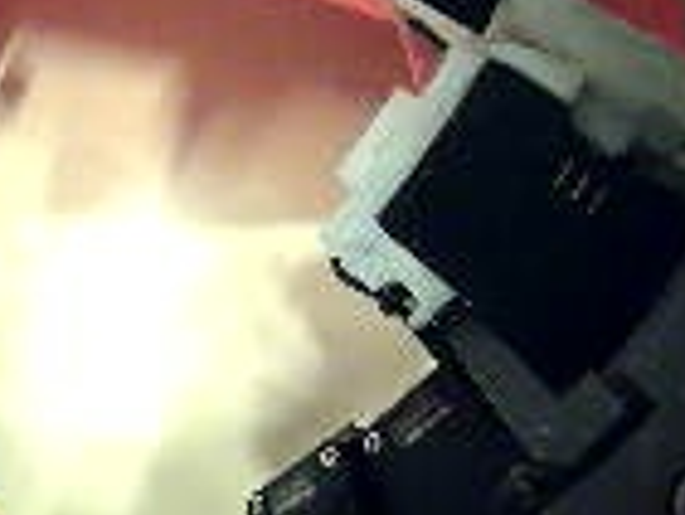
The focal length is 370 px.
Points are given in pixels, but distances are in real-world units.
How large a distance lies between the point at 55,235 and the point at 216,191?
11.3 centimetres

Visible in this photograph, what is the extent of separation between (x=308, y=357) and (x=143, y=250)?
11.1 centimetres

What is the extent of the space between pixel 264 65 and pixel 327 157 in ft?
0.220

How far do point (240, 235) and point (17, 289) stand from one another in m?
0.164

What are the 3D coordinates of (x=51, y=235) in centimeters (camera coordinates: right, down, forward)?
(-18.2, -0.9, 18.3)

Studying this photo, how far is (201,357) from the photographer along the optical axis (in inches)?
7.56

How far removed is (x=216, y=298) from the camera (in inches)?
7.55

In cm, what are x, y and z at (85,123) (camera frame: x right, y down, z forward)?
(-16.0, -8.4, 18.3)

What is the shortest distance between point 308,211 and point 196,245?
6.4cm

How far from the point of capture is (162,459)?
0.192 meters

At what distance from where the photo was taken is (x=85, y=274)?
0.186 metres

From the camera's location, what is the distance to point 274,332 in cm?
19.4

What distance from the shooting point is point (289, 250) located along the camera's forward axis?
0.194m

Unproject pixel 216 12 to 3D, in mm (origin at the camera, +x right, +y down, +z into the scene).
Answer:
(-71, -153, 187)

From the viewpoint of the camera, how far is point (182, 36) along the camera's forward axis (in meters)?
0.186

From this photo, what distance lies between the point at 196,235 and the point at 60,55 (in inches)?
6.76

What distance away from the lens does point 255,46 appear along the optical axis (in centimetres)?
19.0

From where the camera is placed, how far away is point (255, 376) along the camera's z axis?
0.638ft
